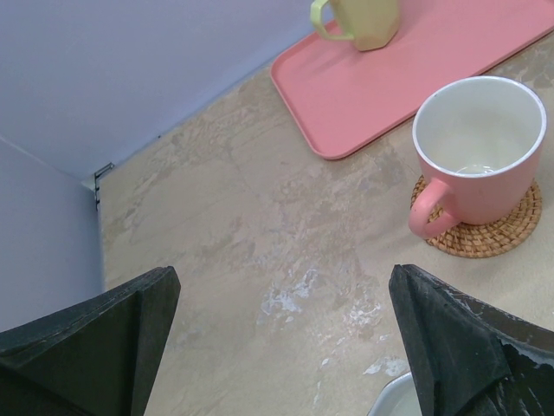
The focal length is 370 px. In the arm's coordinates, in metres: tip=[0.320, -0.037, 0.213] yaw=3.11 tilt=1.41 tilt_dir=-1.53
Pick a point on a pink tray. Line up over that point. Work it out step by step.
Pink tray: at (351, 91)
Going straight down, the gripper lands at: (393, 361)
Error right in the picture ≈ -0.008 m
Error up in the picture ≈ 0.309 m
Picture right, in the arm's axes = (cos(yaw), sin(yaw)) = (cos(3.11), sin(3.11)) = (-1.000, 0.032)
Picture up, in the arm's axes = (-sin(yaw), cos(yaw)) = (-0.032, -1.000)
Move = error right × picture right + error up × picture up = -0.008 × (-1.000, 0.032) + 0.309 × (-0.032, -1.000) = (-0.002, -0.309) m
Target = tip + move = (0.320, -0.037) + (-0.002, -0.309) = (0.318, -0.346) m
Length of the move = √((-0.002)² + (-0.309)²) = 0.309 m
Lined up to begin with (within 0.02 m)? 0.309 ≥ 0.02, so no
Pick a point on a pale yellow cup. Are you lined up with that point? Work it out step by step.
Pale yellow cup: at (364, 23)
Going straight down, the gripper lands at: (393, 361)
Error right in the picture ≈ 0.027 m (as if seen from straight overhead; perspective puts the point's pixel left of the landing spot)
Error up in the picture ≈ 0.358 m
Picture right, in the arm's axes = (cos(yaw), sin(yaw)) = (cos(3.11), sin(3.11)) = (-1.000, 0.032)
Picture up, in the arm's axes = (-sin(yaw), cos(yaw)) = (-0.032, -1.000)
Move = error right × picture right + error up × picture up = 0.027 × (-1.000, 0.032) + 0.358 × (-0.032, -1.000) = (-0.038, -0.357) m
Target = tip + move = (0.320, -0.037) + (-0.038, -0.357) = (0.282, -0.394) m
Length of the move = √((-0.038)² + (-0.357)²) = 0.359 m
Lined up (within 0.02 m)? 0.359 ≥ 0.02, so no
